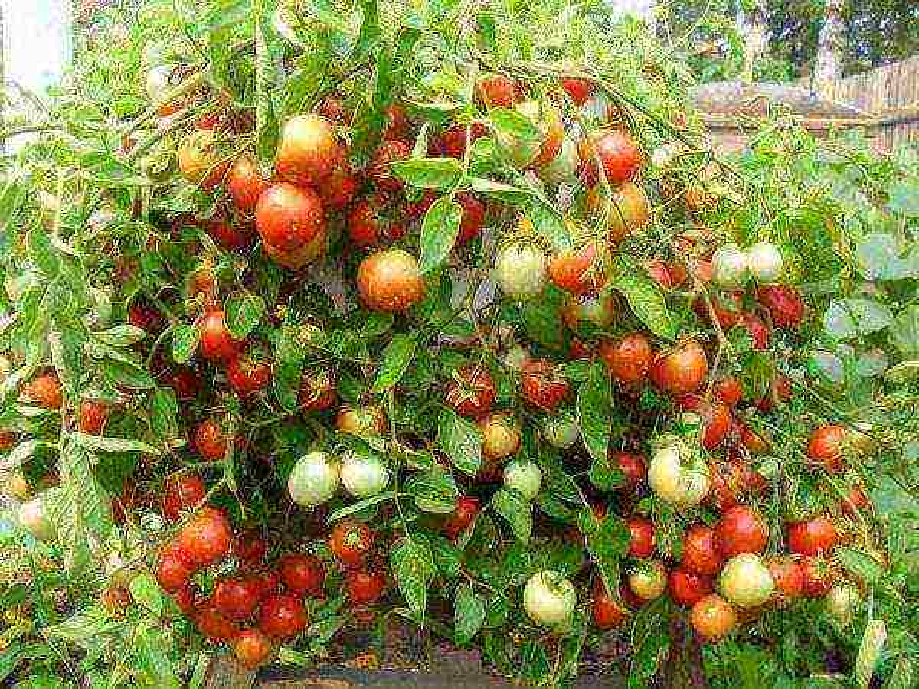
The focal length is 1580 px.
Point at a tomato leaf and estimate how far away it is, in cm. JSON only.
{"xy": [438, 231], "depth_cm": 105.2}
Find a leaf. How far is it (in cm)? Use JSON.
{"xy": [595, 412], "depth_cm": 117.7}
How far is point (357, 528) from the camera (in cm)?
122.6
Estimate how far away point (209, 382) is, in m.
1.278
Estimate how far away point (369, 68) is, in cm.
111.6
